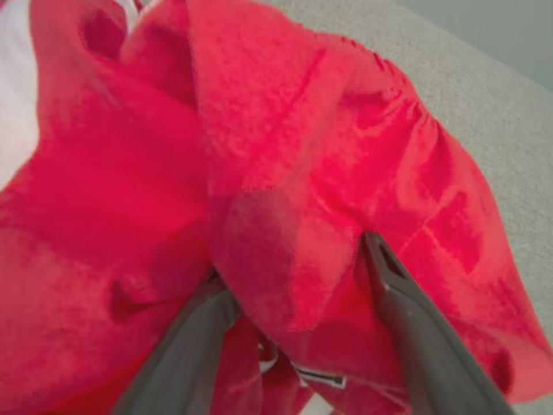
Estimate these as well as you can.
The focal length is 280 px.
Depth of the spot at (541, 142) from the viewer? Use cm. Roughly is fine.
The depth is 19 centimeters.
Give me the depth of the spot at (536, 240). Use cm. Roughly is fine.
17 centimeters or so.
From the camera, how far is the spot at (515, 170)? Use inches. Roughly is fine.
The camera is 7 inches from the spot at (515, 170).
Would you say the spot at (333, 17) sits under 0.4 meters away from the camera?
Yes
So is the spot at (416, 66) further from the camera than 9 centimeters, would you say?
Yes
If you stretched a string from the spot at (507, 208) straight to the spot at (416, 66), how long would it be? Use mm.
My estimate is 115 millimeters.
